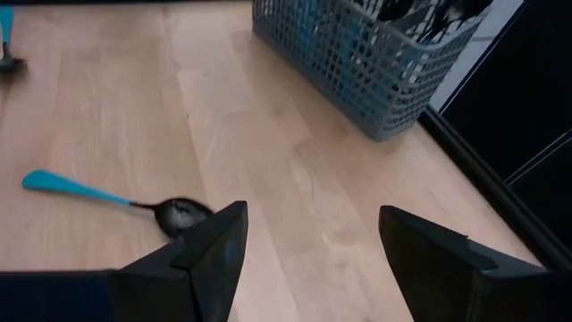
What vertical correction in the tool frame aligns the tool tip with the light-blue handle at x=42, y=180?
down 0.053 metres
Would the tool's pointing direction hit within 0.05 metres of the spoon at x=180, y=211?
no
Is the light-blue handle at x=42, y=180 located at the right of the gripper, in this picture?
no
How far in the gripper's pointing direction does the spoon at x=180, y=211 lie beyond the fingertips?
0.128 metres
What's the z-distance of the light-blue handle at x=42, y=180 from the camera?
0.264 metres
